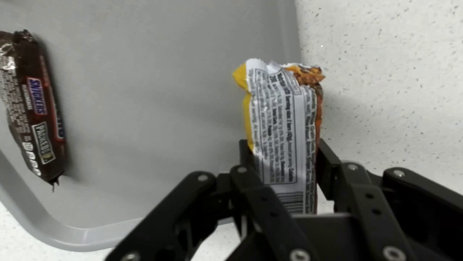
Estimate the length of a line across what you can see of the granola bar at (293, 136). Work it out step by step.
Actual size: about 4.0 cm
Endpoints: (246, 135), (320, 137)
Size in pixels = sqrt((320 - 246)^2 + (137 - 135)^2) = 74 px
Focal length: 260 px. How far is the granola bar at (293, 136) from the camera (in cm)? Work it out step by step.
Distance from the camera = focal length * actual size / size in pixels = 260 * 4.0 / 74 = 14.1 cm
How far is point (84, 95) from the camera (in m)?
0.229
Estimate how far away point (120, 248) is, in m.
0.079
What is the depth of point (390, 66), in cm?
23.2
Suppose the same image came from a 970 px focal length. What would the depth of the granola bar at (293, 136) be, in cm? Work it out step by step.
Distance from the camera = focal length * actual size / size in pixels = 970 * 4.0 / 74 = 52.4 cm
